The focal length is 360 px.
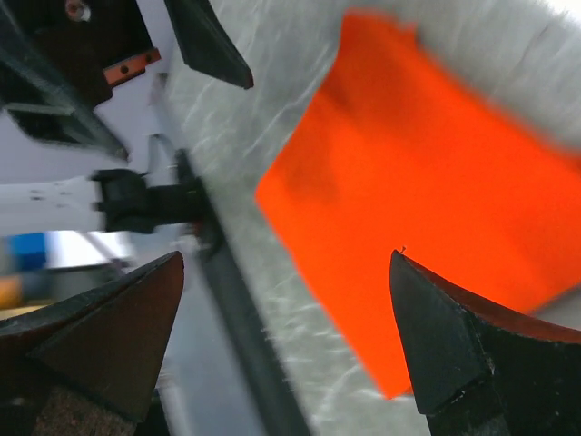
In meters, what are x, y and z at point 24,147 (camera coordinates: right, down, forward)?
(-0.511, -0.128, 0.660)

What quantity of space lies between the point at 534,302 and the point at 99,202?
19.04 inches

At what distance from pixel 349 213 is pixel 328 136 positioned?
6.4 cm

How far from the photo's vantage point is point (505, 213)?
0.188 m

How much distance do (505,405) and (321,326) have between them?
299mm

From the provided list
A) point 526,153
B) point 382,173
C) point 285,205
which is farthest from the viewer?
point 285,205

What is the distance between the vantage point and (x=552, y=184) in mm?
170

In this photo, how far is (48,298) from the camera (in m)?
2.175

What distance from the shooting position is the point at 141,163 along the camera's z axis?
83.4cm

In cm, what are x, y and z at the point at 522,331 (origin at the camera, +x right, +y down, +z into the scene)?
(4.4, 2.2, 6.9)

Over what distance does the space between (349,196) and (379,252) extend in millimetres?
47

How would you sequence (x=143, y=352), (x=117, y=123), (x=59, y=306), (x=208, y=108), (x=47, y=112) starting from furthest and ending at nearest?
(x=117, y=123)
(x=208, y=108)
(x=47, y=112)
(x=143, y=352)
(x=59, y=306)

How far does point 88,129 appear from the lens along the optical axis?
17.9 centimetres

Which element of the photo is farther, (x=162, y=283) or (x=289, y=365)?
(x=289, y=365)

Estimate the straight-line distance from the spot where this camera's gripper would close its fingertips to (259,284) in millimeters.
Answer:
310

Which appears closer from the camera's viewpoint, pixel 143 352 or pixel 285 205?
pixel 143 352

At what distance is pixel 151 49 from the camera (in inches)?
10.23

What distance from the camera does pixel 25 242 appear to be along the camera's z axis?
201.5 cm

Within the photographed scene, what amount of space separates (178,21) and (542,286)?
270 mm

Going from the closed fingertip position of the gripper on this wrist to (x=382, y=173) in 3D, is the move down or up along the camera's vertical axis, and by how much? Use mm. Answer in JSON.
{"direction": "up", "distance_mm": 47}

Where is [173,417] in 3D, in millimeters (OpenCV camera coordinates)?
(-288, 468, 824)

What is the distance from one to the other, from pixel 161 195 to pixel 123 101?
0.996 ft

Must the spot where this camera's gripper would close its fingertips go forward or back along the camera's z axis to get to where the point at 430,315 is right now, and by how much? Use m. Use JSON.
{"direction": "back", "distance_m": 0.048}

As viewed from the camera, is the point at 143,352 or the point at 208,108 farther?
the point at 208,108

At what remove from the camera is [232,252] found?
0.500m

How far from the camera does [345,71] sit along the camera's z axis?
0.887 ft

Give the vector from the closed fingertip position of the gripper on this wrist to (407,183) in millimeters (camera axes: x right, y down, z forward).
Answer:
(76, -40, 81)
